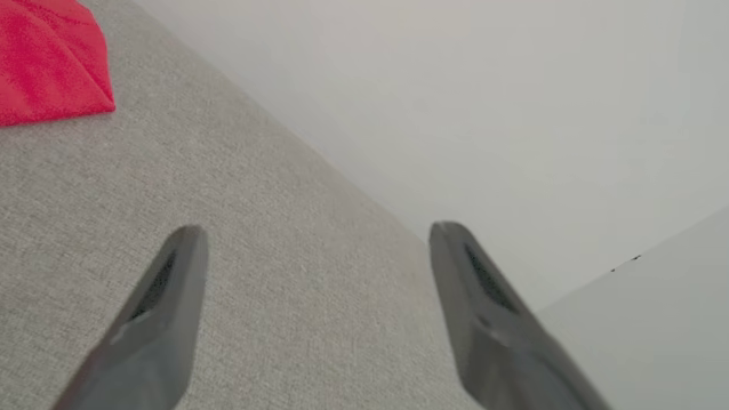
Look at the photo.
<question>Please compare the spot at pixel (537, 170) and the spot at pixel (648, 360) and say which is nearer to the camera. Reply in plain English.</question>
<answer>the spot at pixel (537, 170)</answer>
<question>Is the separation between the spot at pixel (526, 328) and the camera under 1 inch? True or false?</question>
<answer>false</answer>
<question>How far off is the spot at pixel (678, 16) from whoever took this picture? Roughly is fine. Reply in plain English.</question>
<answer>It's about 23 inches away.</answer>
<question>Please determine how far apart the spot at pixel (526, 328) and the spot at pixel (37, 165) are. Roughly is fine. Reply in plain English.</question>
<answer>The distance is about 9 inches.</answer>
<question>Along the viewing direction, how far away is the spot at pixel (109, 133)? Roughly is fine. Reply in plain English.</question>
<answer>Somewhere near 10 inches.</answer>
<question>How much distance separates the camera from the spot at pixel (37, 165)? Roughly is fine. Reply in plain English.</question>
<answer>That's 9 inches.</answer>
